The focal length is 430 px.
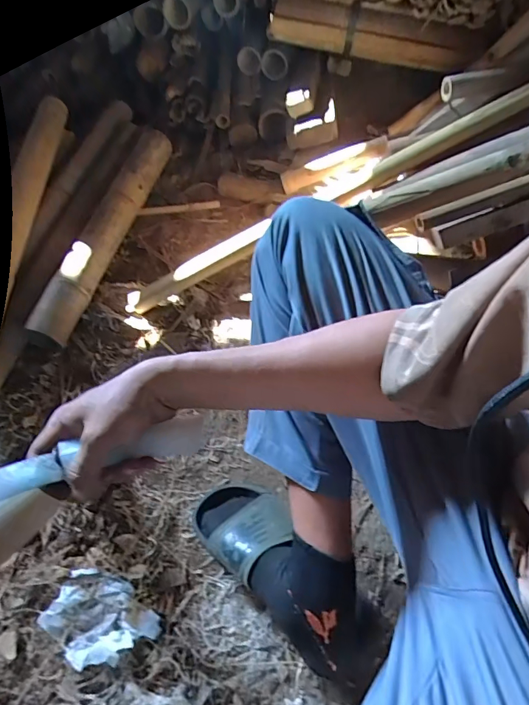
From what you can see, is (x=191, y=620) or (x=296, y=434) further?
(x=191, y=620)

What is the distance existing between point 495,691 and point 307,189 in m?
0.979

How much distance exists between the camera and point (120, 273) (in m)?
1.015

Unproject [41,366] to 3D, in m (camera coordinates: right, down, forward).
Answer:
(-0.433, 0.027, 0.836)

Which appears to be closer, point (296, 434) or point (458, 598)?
point (458, 598)

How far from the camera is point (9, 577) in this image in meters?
0.639

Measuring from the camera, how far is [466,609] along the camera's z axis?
32.6 centimetres

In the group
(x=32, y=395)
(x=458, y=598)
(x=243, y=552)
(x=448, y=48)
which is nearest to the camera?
(x=458, y=598)

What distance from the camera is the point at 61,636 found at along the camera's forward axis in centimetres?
60.3

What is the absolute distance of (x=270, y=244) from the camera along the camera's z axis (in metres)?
0.499

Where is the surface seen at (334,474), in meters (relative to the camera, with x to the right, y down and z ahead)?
(0.080, 0.140, 0.494)

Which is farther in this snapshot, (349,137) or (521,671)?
(349,137)

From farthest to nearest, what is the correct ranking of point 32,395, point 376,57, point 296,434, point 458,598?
point 376,57, point 32,395, point 296,434, point 458,598

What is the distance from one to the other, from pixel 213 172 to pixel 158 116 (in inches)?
17.26

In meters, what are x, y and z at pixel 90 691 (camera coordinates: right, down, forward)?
(-0.233, 0.455, 0.577)

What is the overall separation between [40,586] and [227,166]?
1034 mm

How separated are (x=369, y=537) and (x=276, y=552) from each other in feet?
0.489

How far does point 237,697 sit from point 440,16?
1547 millimetres

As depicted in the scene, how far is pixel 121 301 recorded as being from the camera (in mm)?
928

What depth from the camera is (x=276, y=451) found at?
0.526m

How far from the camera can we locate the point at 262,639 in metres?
0.585

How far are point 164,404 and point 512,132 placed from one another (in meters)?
0.771

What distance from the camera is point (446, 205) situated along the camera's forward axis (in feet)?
2.205
